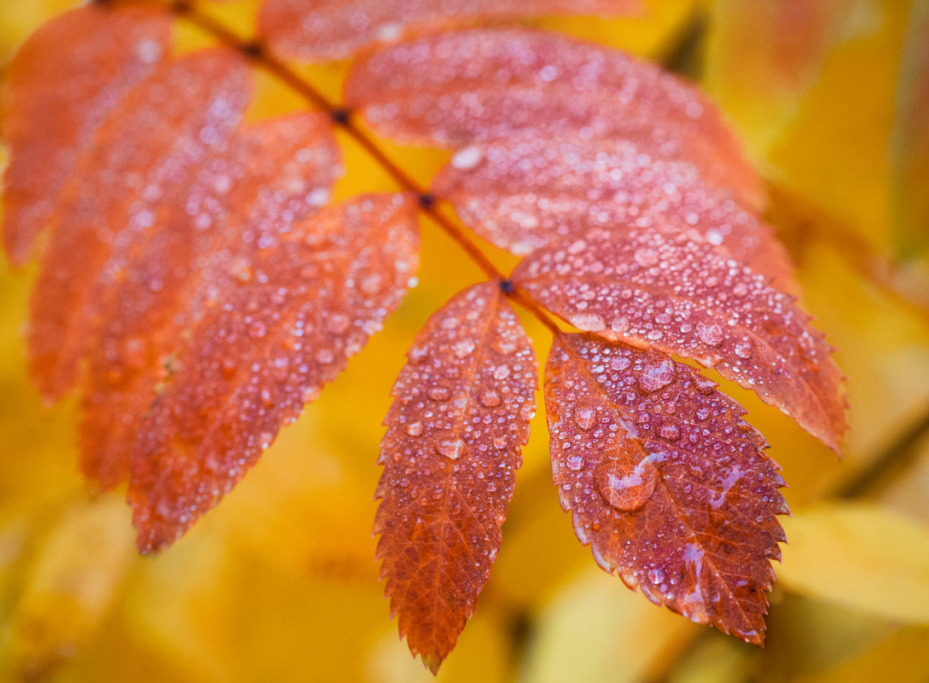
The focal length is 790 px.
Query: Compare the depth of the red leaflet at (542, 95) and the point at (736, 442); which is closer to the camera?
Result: That would be the point at (736, 442).
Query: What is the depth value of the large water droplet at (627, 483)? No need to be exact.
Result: 66 millimetres, roughly.
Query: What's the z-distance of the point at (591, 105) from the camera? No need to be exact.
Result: Roughly 99 millimetres.
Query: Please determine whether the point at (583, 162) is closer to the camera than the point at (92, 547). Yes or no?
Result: Yes.
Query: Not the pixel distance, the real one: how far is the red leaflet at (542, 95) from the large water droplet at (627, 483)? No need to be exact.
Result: Just about 55 millimetres.
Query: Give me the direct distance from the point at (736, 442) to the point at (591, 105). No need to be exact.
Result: Somewhere around 51 millimetres.
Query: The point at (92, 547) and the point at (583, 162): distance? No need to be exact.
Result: Somewhere around 101 millimetres.
